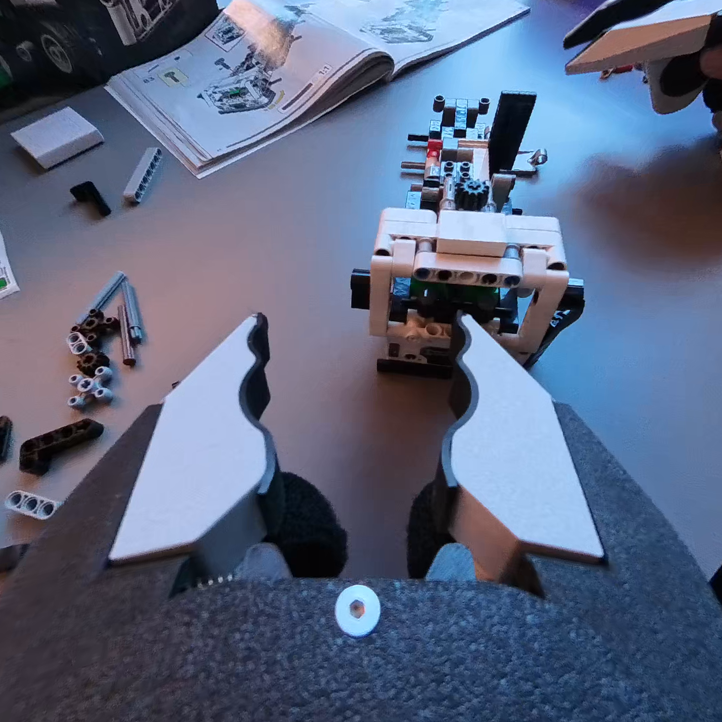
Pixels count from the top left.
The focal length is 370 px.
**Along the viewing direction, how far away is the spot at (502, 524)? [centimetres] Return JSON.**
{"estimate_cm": 6.4}

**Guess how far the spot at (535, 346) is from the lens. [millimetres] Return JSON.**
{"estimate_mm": 152}

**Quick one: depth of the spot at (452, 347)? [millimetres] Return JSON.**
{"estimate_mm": 135}

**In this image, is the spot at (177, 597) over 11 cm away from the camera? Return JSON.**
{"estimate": false}

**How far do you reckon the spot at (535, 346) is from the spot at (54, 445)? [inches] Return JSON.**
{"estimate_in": 8.5}

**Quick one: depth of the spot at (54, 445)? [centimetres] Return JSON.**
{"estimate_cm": 16.7}

